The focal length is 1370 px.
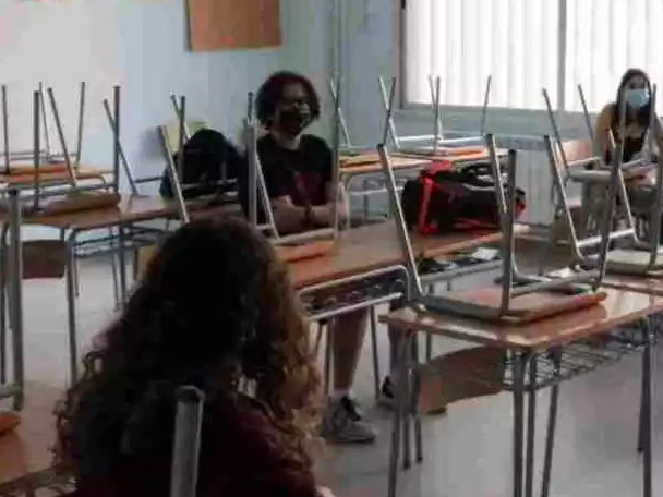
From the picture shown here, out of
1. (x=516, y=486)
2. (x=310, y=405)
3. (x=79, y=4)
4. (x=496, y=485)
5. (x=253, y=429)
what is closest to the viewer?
(x=253, y=429)

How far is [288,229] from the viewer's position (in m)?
4.29

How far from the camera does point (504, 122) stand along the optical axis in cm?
746

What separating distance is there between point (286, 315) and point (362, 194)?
4734 millimetres

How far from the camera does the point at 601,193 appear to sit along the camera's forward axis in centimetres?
489

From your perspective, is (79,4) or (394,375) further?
(79,4)

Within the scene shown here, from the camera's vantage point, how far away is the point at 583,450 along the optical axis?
13.2 ft

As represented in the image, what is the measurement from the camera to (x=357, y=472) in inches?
152

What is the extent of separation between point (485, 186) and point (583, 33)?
3.26 meters

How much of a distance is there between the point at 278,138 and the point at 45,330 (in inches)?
64.4

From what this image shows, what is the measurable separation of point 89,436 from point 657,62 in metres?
5.65

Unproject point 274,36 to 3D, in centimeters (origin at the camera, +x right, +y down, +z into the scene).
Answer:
(-33, -125, 815)

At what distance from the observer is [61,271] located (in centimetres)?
470

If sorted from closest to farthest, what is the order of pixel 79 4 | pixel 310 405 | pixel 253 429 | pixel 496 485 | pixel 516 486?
pixel 253 429 < pixel 310 405 < pixel 516 486 < pixel 496 485 < pixel 79 4

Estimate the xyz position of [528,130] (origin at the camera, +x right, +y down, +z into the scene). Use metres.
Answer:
(1.06, -0.64, 7.34)

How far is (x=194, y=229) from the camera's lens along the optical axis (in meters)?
1.72

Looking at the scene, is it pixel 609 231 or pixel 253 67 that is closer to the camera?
pixel 609 231

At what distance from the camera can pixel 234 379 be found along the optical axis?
1.67 m

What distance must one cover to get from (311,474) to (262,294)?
247 millimetres

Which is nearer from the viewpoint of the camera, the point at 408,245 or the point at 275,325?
the point at 275,325

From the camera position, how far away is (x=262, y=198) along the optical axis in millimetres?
4105

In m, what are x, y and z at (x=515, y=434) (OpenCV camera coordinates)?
(0.39, 0.40, 2.90)

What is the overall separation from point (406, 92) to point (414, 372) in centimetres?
506
